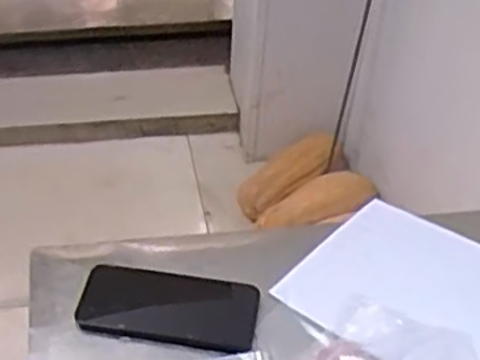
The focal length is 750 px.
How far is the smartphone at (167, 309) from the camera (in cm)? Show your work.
Edges: (80, 295), (257, 322)
Physical size parallel to the image plane ≈ 16.1 cm
Size in pixels = sqrt((257 - 80)^2 + (322 - 295)^2) = 179 px
Distance = focal length * physical size / size in pixels = 750 * 16.1 / 179 = 67.5 cm
